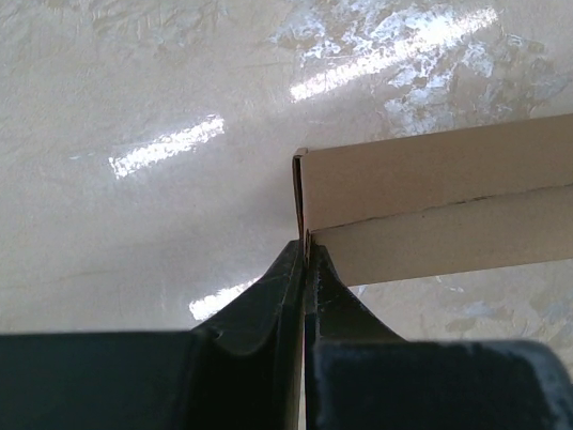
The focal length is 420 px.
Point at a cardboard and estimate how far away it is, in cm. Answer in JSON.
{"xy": [564, 186], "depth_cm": 14.2}
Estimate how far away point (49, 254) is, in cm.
24.3
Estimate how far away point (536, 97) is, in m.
0.244
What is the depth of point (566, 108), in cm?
24.5
